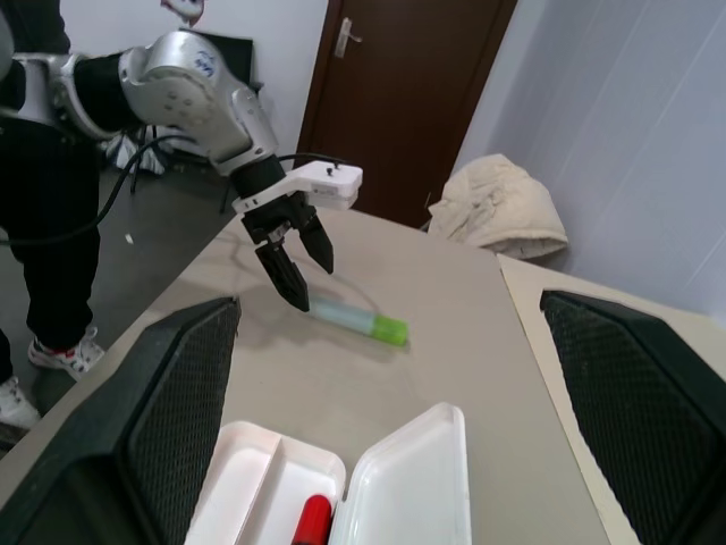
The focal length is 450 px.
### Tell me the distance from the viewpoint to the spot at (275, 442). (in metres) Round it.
0.29 metres

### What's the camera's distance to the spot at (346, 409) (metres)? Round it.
0.35 metres

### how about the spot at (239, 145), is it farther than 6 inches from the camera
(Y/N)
Y

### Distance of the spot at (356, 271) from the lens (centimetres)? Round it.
55 centimetres

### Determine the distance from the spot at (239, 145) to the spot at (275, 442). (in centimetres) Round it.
23 centimetres

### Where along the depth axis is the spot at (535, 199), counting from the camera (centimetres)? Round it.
102 centimetres

